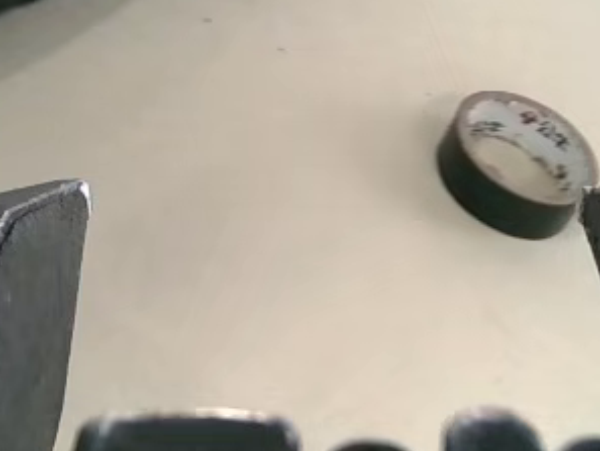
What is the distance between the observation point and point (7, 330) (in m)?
0.072

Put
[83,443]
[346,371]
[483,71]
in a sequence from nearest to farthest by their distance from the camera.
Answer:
1. [83,443]
2. [346,371]
3. [483,71]

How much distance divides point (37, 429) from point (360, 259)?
0.153 metres

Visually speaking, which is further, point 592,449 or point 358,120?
point 358,120

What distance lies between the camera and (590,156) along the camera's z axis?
264mm

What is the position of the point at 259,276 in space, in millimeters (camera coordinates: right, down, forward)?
(-11, 13, 213)

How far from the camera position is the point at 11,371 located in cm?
7.2

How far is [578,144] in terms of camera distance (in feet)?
0.872

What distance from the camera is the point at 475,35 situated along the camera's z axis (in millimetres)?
314

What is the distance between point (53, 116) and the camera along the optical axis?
0.743 feet

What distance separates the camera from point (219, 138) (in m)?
0.241

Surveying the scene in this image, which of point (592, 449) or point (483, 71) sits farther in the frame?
point (483, 71)

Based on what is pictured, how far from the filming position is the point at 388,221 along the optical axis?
238mm

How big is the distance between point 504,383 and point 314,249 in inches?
2.40

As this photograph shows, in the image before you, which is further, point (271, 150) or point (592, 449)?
point (271, 150)

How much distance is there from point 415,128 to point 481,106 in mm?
23

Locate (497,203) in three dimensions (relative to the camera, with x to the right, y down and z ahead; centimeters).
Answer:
(6.0, -0.7, 24.4)

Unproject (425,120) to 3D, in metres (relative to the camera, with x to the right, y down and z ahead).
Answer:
(0.043, -0.036, 0.272)

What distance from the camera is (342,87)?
0.272 m

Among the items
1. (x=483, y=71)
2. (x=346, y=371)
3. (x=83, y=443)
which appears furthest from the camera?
(x=483, y=71)

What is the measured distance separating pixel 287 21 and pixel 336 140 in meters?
0.058

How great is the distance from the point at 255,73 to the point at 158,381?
11.8 cm

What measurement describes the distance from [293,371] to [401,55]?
142 millimetres
